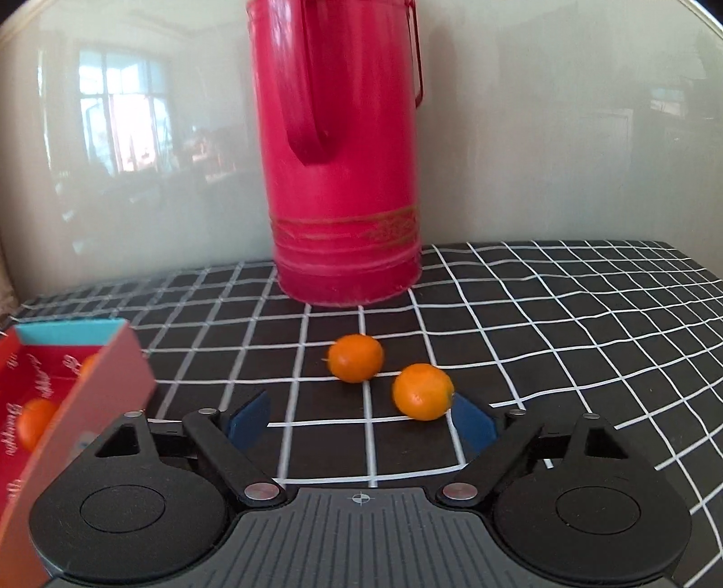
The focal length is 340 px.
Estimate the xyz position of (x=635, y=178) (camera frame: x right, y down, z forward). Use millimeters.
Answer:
(435, -211, 369)

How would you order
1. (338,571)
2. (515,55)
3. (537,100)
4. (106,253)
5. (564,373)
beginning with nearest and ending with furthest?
(338,571), (564,373), (515,55), (537,100), (106,253)

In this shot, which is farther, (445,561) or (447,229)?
(447,229)

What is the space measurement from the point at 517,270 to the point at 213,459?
0.34 m

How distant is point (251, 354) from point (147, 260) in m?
0.30

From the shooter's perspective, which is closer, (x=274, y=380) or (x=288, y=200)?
(x=274, y=380)

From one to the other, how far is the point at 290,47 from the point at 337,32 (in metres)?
0.04

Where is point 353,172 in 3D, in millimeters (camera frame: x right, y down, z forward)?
(-5, -105, 239)

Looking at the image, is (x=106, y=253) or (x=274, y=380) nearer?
(x=274, y=380)

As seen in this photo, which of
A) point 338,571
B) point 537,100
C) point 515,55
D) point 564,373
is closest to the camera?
point 338,571

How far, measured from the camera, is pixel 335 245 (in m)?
0.27

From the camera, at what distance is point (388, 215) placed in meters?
0.27

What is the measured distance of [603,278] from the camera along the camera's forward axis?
30.6 centimetres

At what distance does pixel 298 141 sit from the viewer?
205mm

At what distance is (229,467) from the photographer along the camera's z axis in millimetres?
67

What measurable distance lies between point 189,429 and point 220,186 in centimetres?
36.7

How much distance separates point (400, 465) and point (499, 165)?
0.37 metres

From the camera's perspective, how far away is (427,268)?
342 mm

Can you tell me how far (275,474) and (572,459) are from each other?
14.0 cm

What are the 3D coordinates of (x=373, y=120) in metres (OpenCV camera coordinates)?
(0.010, -0.142, 0.223)

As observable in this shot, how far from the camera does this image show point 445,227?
1.343ft

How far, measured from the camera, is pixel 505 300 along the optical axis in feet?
0.92

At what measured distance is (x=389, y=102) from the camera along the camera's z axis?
0.22m
